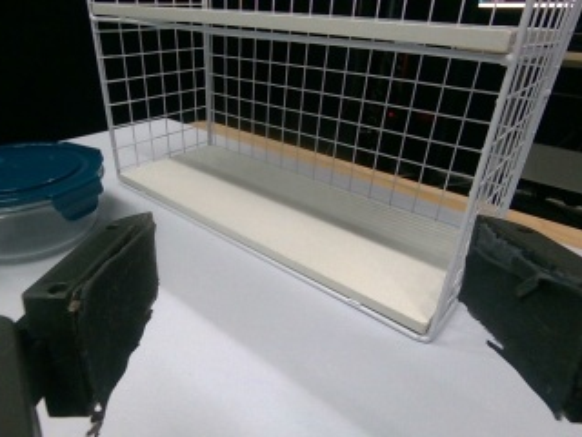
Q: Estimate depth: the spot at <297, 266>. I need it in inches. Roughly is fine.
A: Roughly 13in.
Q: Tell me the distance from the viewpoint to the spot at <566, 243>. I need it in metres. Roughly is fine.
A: 0.44m.
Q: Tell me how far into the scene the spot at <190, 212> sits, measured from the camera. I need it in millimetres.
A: Around 409mm.
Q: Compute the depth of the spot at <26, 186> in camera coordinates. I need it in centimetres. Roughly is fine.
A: 31cm, roughly.
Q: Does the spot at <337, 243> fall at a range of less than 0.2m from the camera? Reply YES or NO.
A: NO
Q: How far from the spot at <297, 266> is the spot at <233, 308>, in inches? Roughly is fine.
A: Roughly 3in in a straight line.
